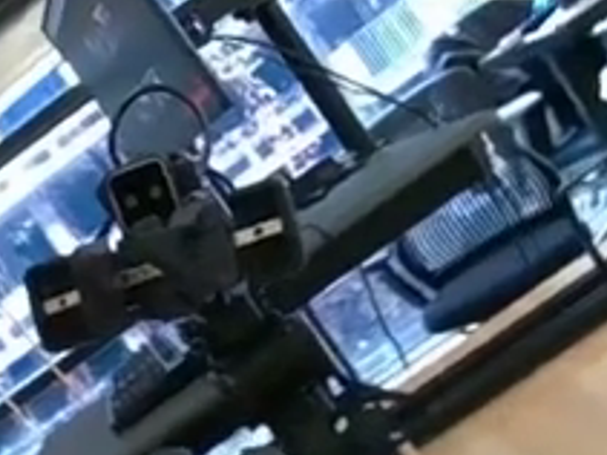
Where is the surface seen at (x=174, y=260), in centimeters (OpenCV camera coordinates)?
(-8.5, 2.2, 60.6)

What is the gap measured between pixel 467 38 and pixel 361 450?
312.7 centimetres

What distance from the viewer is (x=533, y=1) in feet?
10.87

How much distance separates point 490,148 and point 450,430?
55.5 cm

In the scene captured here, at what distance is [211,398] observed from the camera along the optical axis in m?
1.15

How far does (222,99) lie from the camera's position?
4.019 ft

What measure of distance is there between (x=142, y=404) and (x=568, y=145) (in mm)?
2605

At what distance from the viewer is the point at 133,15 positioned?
1.28 m

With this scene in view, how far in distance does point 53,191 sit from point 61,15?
8.403ft

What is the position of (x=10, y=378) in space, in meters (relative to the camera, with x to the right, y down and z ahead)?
(-1.286, 0.660, 3.927)

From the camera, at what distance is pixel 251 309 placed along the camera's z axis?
73.4 cm

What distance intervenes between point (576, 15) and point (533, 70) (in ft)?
2.08

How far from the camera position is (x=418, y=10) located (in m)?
3.93

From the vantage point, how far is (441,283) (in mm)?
3263

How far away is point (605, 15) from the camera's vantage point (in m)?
2.80

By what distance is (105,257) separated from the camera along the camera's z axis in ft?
2.01

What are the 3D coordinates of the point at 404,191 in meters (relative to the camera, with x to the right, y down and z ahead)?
(0.121, -0.042, 1.225)

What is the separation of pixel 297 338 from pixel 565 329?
0.22 metres
